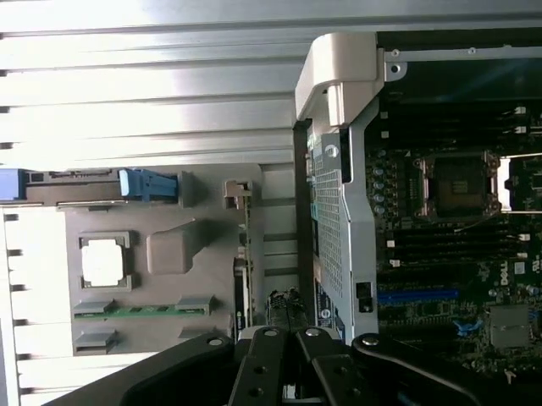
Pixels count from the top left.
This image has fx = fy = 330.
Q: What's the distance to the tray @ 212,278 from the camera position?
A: approximately 37.5 centimeters
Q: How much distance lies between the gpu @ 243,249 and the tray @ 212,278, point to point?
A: approximately 9.1 centimeters
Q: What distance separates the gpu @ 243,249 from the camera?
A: approximately 30.5 centimeters
